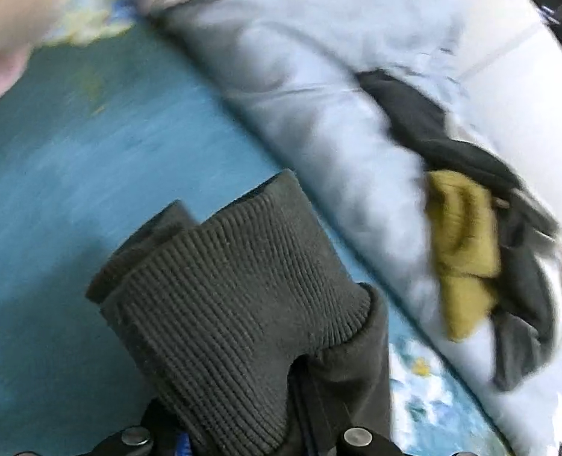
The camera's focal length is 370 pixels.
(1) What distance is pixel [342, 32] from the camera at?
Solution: 40.4 centimetres
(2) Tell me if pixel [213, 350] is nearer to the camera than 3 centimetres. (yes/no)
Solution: No
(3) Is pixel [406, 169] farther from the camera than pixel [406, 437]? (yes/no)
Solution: Yes
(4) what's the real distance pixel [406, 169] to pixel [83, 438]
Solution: 38.0 centimetres
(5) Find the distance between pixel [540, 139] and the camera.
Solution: 136.7 centimetres
